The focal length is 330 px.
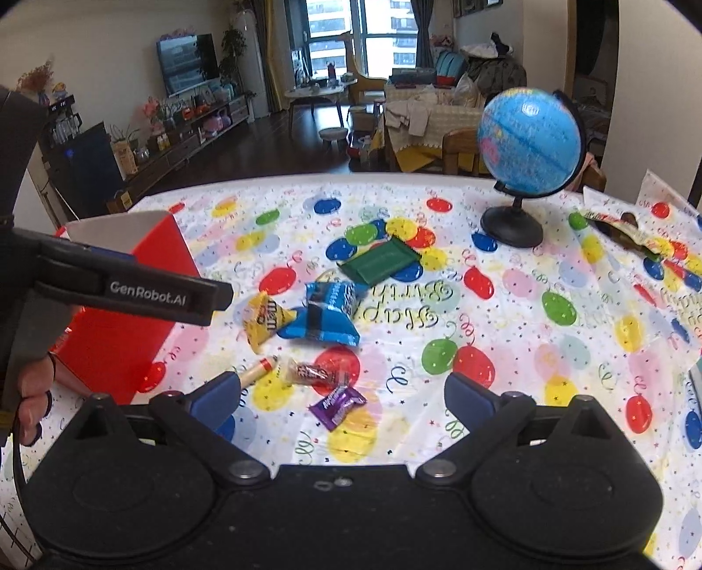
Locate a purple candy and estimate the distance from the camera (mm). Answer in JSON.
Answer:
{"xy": [336, 405], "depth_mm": 258}

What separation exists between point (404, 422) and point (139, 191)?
2767mm

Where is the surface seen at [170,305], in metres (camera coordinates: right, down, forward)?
(-0.078, 0.003, 0.133)

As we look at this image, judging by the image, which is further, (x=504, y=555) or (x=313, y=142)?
(x=313, y=142)

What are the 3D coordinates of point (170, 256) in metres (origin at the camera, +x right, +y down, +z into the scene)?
(-0.198, -0.047, 0.333)

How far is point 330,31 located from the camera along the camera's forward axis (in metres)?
3.588

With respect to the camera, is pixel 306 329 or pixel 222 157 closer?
pixel 306 329

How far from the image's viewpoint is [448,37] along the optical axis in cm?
312.5

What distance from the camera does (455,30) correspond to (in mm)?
2948

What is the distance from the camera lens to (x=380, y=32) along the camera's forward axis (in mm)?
3457

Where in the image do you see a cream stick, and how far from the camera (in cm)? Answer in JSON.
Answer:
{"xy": [259, 371], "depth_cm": 28.9}

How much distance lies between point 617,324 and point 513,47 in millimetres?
2040

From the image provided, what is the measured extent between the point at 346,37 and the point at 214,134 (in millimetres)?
2283

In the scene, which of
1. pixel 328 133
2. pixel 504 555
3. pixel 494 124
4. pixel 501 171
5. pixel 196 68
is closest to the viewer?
pixel 504 555

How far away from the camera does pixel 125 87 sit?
202.0 centimetres

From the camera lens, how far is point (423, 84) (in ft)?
7.074

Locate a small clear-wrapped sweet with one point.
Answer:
[306, 373]

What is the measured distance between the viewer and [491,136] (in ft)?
1.046

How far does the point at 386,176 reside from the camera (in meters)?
0.566

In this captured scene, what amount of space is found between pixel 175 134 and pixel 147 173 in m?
0.640
